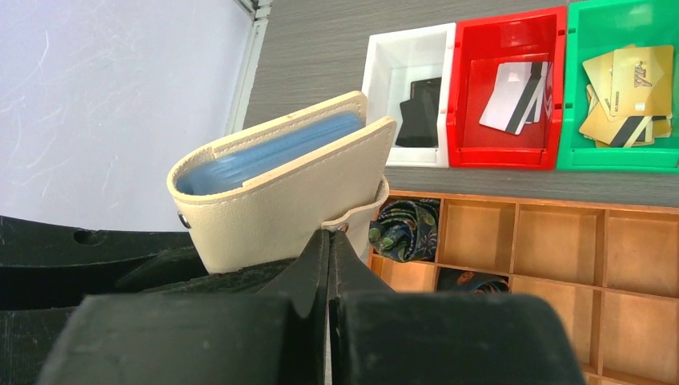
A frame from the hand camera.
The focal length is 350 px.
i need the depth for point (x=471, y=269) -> 15.8 in
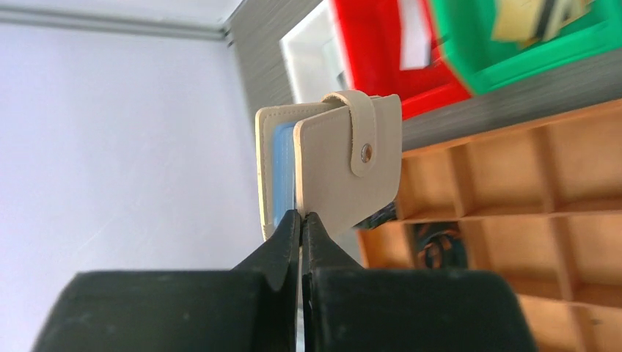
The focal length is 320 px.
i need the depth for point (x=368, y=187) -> 6.8 in
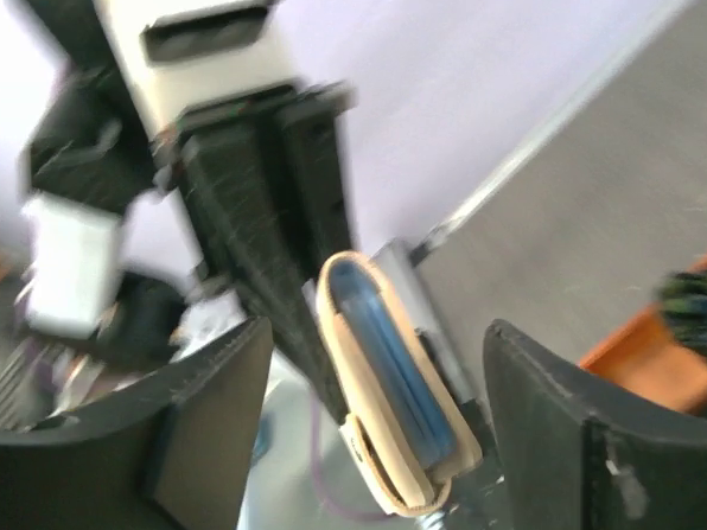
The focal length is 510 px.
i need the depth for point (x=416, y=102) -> 29.0 in
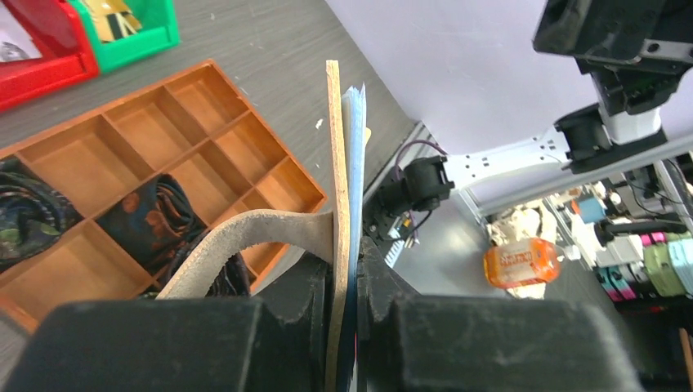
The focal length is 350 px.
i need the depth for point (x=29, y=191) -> 11.4 in
